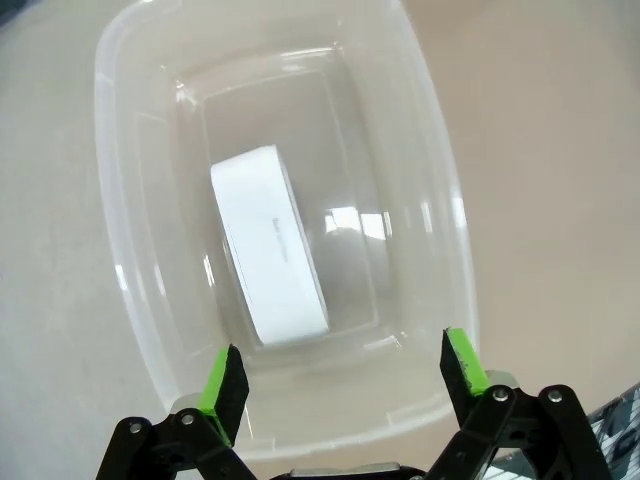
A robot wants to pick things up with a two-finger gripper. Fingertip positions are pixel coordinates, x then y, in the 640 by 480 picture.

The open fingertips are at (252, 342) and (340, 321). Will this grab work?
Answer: No

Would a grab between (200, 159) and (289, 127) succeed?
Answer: No

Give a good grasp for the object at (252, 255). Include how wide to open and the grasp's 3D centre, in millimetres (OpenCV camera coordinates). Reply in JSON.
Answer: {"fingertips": [[227, 260], [319, 234]], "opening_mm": 69, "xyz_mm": [-33, 2, 255]}

